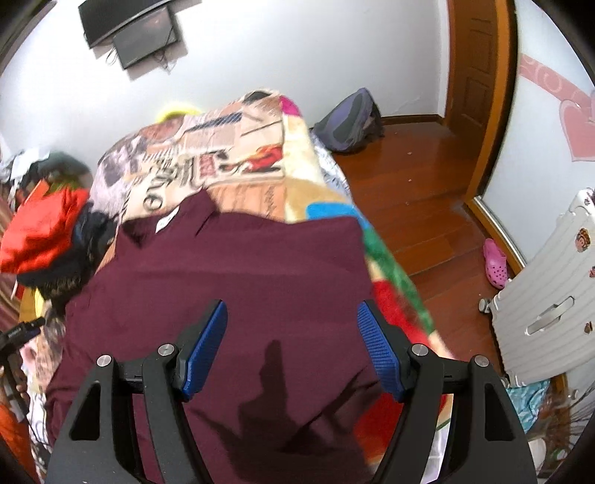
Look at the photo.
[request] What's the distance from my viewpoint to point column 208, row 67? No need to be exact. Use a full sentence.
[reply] Point column 208, row 67 lies at roughly 101cm from the camera.
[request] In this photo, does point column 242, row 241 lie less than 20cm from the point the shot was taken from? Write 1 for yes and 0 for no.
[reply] 0
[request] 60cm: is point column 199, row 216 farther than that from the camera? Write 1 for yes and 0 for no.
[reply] 0
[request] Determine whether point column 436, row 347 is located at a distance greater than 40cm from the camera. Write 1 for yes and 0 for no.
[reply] 0
